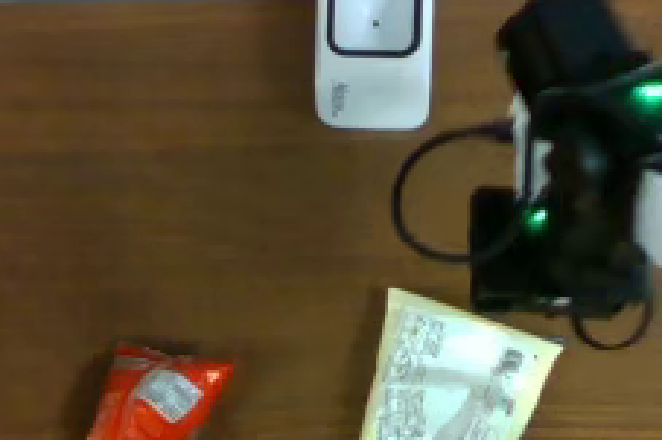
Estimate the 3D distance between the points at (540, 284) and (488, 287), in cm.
3.1
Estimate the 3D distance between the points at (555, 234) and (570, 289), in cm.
5.0
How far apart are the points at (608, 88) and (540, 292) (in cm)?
17.4
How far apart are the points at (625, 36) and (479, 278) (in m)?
0.154
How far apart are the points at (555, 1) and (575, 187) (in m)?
0.104
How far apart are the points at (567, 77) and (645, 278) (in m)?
0.155
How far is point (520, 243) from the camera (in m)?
0.734
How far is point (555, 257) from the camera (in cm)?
70.7
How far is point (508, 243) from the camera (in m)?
0.738
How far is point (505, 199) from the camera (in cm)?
74.4
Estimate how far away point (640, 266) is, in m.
0.754
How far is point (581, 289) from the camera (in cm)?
74.0
